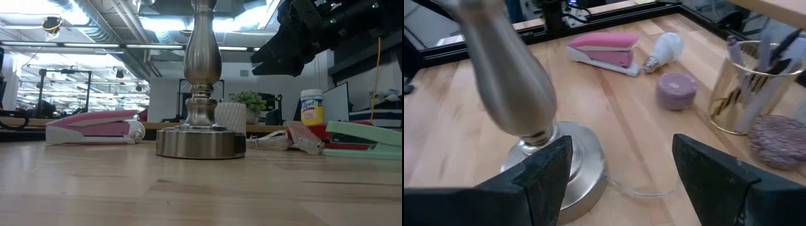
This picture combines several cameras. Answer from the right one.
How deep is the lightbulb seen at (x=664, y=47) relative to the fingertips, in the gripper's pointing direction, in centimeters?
30.5 cm
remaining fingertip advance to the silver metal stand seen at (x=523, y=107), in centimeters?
5.1 cm
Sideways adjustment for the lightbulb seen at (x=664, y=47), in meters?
Right by 0.103 m
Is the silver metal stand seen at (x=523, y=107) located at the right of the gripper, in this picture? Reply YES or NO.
NO
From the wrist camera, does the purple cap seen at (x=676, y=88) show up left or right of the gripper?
Right
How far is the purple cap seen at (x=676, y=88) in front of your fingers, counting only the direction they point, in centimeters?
20.4 cm
